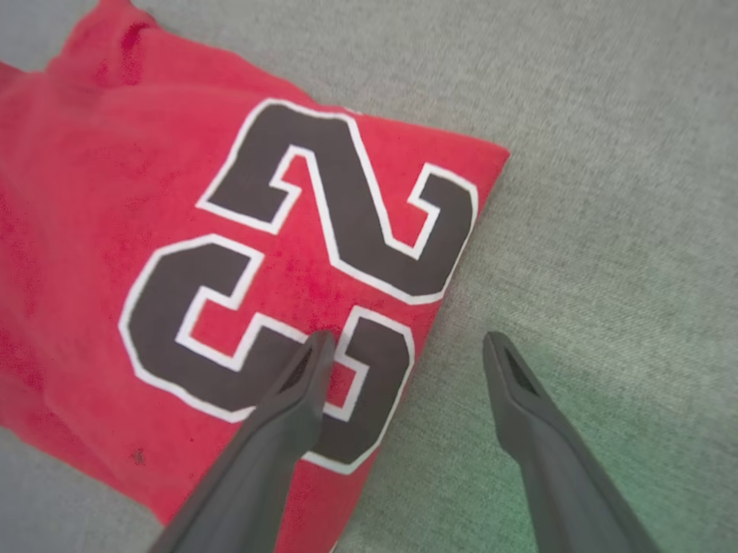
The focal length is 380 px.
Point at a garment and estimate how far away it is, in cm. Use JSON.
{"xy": [173, 216], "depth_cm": 10.6}
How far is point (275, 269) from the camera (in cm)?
10.1
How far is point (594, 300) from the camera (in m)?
0.121
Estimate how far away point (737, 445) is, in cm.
10.6
